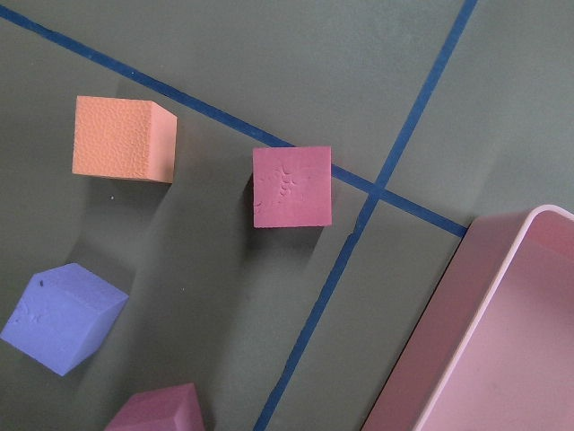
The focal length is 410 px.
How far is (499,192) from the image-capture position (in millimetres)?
366

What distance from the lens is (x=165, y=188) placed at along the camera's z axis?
0.377 m

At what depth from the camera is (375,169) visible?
0.369 metres

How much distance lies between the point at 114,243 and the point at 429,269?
0.286m

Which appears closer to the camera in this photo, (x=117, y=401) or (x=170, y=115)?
(x=170, y=115)

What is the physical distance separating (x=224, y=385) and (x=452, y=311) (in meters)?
0.212

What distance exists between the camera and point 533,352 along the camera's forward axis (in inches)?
14.47

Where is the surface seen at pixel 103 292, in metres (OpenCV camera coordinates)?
(-0.160, 0.068, 0.359)

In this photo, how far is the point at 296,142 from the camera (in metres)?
0.371

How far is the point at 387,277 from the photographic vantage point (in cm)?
37.2

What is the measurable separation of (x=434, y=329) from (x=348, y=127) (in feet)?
0.604

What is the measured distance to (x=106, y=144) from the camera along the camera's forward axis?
1.040 feet

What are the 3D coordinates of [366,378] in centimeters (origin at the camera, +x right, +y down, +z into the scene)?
(7.1, 14.9, 37.6)

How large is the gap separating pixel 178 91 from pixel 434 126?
23.1 cm

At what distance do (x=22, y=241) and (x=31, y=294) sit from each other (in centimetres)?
8.3

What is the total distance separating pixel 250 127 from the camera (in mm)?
372

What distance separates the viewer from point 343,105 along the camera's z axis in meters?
0.368

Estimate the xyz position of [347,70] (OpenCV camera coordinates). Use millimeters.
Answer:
(53, -127, 367)

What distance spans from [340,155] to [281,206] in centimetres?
8.8

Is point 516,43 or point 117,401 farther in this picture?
point 117,401
